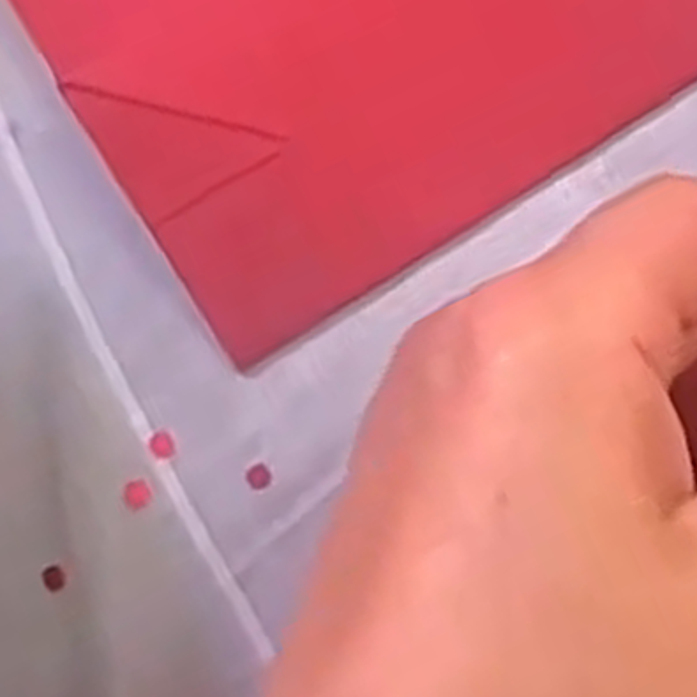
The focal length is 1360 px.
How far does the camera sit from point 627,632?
0.17 m

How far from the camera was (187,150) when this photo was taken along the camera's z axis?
0.28m

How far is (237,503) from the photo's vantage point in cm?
28.4

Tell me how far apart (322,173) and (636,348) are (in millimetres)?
112

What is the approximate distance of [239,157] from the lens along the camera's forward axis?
0.28 m

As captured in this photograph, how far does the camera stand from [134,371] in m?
0.29

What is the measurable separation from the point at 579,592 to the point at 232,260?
5.21 inches

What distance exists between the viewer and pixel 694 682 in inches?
6.51

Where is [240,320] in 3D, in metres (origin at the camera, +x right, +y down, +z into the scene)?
(-0.022, -0.006, 0.282)

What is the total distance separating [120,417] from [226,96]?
70 millimetres

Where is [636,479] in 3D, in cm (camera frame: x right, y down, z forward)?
(3.7, 1.7, 17.5)

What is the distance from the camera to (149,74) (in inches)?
11.00

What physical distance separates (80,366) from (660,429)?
0.14 m

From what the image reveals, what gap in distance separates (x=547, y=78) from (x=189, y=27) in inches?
2.98

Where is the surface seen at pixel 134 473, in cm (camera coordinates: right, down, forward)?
(-4.3, 2.5, 28.8)

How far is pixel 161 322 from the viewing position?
0.954ft

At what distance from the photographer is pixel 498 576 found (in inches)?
6.76
